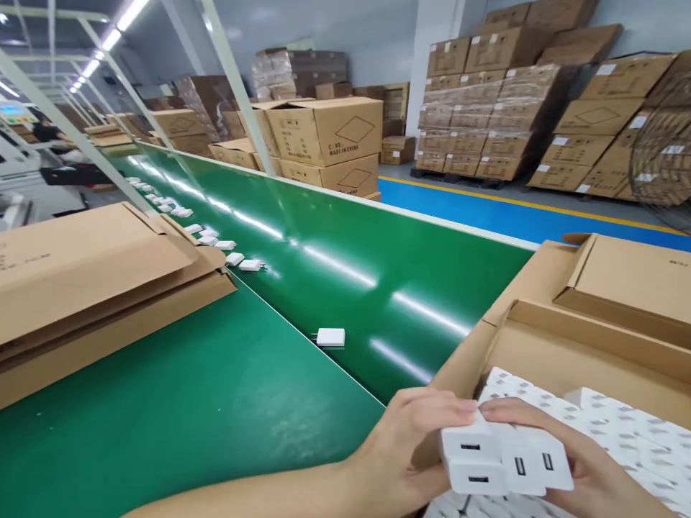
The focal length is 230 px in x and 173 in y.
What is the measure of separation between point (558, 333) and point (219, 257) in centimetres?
61.2

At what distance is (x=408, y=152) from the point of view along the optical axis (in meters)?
3.147

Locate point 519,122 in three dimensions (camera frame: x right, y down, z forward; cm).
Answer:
(139.2, -144.0, 180.7)

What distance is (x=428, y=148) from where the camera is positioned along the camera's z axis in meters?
2.502

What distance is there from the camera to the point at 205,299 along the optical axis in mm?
444

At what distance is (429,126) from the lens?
2428 mm

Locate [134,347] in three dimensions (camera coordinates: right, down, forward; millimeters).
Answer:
(-359, 199, 395)

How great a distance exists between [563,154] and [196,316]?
9.157 feet

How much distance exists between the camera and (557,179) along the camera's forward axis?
6.404 ft

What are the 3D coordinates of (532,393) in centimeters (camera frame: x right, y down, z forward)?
(22.8, 21.8, 27.2)

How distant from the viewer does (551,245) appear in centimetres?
55.9

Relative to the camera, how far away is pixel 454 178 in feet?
8.207

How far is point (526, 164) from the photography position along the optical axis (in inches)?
78.14

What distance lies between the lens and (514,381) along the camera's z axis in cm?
28.6
